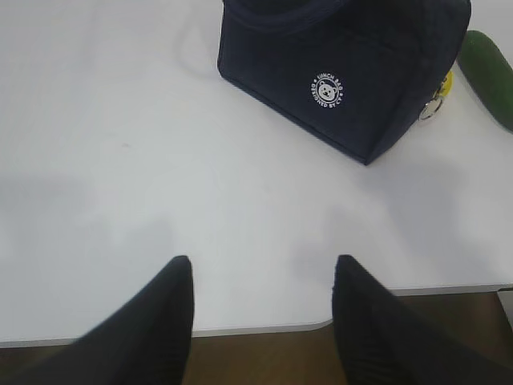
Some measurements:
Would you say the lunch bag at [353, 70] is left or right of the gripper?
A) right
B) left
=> A)
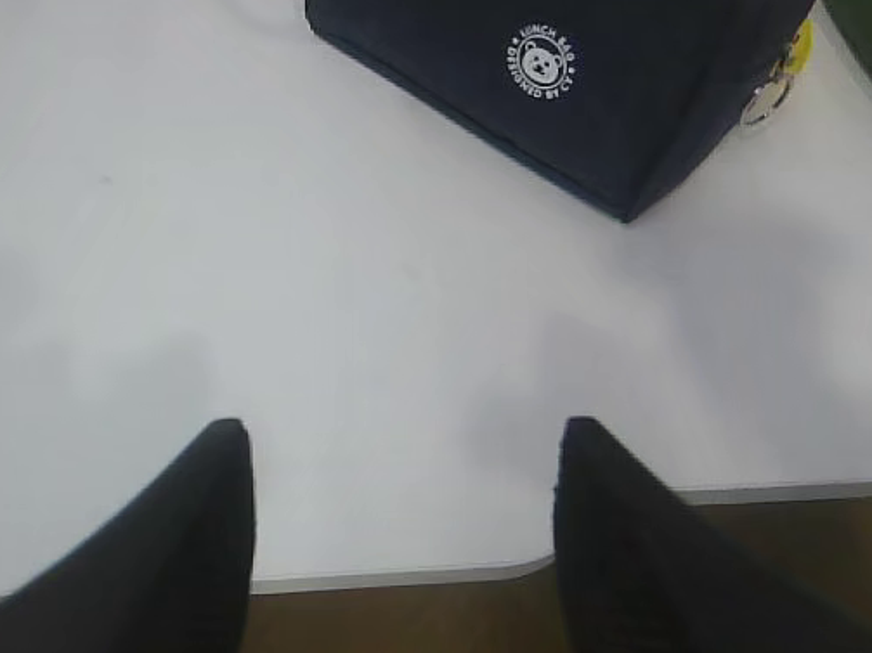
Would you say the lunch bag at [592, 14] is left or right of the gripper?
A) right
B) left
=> A)
